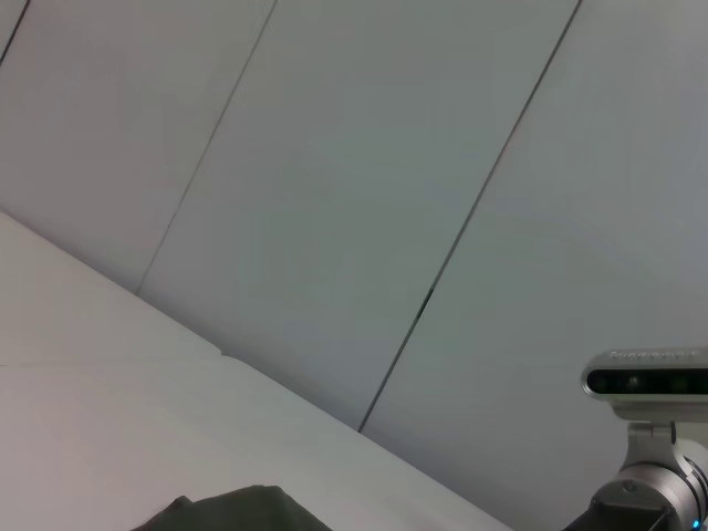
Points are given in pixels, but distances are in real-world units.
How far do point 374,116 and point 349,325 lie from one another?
0.947ft

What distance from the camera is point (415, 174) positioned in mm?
903

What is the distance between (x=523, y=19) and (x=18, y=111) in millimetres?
781

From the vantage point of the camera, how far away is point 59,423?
497 mm

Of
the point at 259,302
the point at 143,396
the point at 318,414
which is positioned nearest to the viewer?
the point at 143,396

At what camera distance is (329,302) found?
0.925 metres

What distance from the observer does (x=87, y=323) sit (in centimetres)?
74.2

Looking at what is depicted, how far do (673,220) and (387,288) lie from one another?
13.97 inches

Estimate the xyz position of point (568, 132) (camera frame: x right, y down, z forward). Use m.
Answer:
(0.277, -0.174, 0.850)

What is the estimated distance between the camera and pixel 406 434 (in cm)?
87.9

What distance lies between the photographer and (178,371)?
0.734 metres

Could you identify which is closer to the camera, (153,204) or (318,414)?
(318,414)

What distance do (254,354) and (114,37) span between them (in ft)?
1.764

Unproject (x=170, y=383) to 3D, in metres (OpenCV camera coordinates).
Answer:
(-0.178, 0.114, 0.685)

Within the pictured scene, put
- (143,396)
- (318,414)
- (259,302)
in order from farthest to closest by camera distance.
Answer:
(259,302)
(318,414)
(143,396)

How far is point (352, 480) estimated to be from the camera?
668mm

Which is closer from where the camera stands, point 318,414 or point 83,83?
point 318,414

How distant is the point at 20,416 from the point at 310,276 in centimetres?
49.9

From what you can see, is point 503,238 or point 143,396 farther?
point 503,238

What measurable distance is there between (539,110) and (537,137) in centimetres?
3.6

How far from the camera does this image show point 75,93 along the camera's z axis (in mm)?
1059

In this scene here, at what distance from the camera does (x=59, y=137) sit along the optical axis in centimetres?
106.3

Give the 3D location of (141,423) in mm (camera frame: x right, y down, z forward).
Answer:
(-171, 127, 565)
